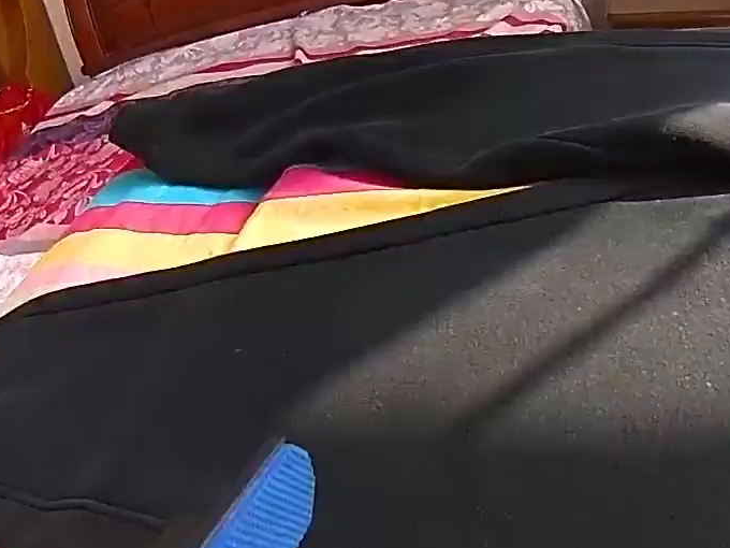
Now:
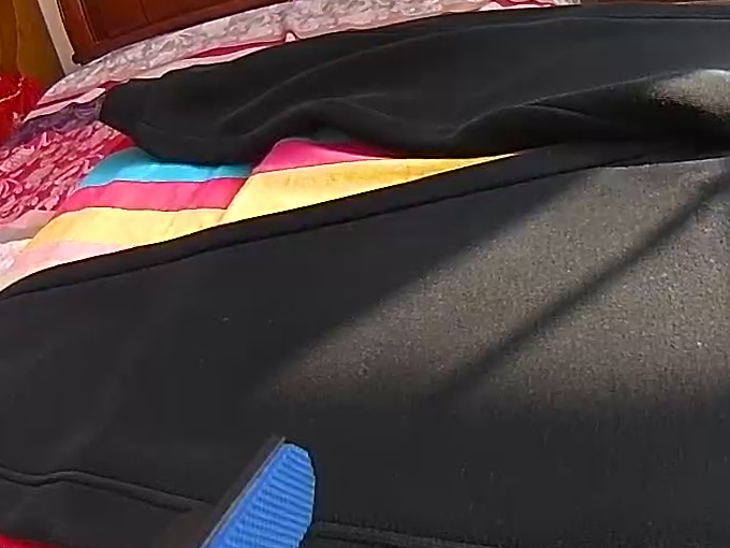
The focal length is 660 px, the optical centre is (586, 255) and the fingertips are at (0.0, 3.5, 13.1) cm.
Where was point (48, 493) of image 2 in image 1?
[61, 520]
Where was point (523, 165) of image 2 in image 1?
[534, 198]
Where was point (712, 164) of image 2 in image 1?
[722, 200]
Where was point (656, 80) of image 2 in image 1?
[667, 113]
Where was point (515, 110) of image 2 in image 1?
[527, 143]
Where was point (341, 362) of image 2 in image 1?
[355, 398]
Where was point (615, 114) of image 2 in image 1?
[626, 148]
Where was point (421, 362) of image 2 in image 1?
[434, 400]
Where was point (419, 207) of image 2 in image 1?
[430, 240]
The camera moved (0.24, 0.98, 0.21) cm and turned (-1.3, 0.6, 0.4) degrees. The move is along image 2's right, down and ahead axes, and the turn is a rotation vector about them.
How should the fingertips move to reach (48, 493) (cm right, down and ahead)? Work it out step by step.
In image 1: (61, 520)
Lens distortion: too large to triangulate
Depth by eye ≈ 21.0 cm
Right of the camera ≈ -24.4 cm
Down from the camera ≈ 10.8 cm
From the fingertips = (right, down, depth) - fingertips = (-24.4, 10.8, 21.0) - (0.0, 3.5, 13.1) = (-24.4, 7.3, 7.9) cm
Between the fingers? no
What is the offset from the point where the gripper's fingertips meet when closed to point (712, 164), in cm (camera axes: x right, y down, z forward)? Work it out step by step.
In image 1: (722, 200)
Lens distortion: small
Corrected for the turn = (722, 200) rotated by (1.3, -0.6, -0.4) degrees = (715, 184)
Disparity in y = 184 - 164 = 20 px
Pixels from centre = 184 - 255 = -71 px
Depth = (focal length · move down - pixels from centre · move ahead) / disparity = (660 · 0.98 - (-71) · 0.21) / 20 = (646.8 - (-14.91)) / 20 = 661.71 / 20 = 33.1 cm
Right of the camera = (x - centre x) · depth / focal length = (712 - 586) · 33.1 / 660 = 6.3 cm
Down from the camera = (y - centre y) · depth / focal length = (164 - 255) · 33.1 / 660 = -4.6 cm
From the fingertips = (right, down, depth) - fingertips = (6.3, -4.6, 33.1) - (0.0, 3.5, 13.1) = (6.3, -8.1, 20.0) cm
Between the fingers? no
